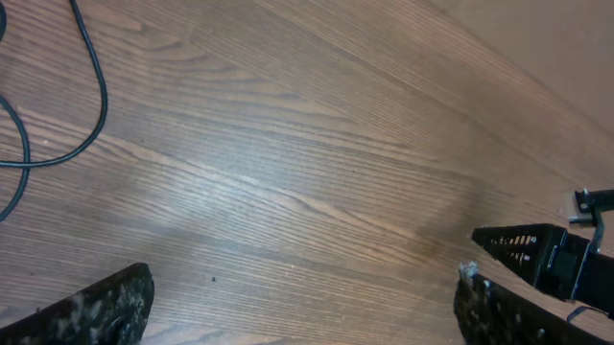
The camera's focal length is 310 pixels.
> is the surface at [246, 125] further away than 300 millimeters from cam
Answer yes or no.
yes
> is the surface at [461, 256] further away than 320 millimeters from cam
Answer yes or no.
yes
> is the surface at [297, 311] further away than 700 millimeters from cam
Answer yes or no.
no
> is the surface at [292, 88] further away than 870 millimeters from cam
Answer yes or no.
no
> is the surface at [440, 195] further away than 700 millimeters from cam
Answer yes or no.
no
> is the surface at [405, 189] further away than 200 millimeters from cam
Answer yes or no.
yes
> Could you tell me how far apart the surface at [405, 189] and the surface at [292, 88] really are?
218 millimeters
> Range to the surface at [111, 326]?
78 millimeters
